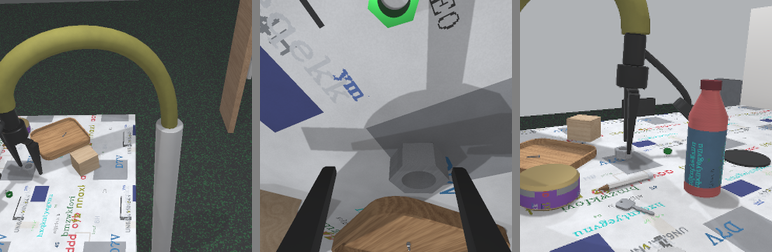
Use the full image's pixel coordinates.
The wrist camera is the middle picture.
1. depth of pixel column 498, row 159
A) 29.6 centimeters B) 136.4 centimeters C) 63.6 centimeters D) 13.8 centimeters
D)
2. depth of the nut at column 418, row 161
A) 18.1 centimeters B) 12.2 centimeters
B)
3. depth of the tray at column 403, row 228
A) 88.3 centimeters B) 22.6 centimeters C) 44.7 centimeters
B)
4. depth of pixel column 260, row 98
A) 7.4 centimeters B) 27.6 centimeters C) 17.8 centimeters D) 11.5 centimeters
D)
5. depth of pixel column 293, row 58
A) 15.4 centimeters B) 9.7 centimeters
B)
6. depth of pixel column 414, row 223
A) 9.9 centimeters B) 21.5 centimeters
B)
